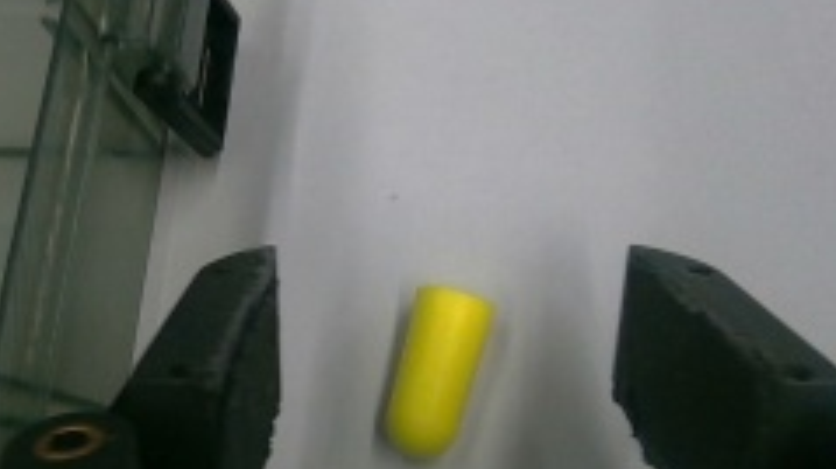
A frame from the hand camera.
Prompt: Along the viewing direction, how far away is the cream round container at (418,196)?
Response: not found

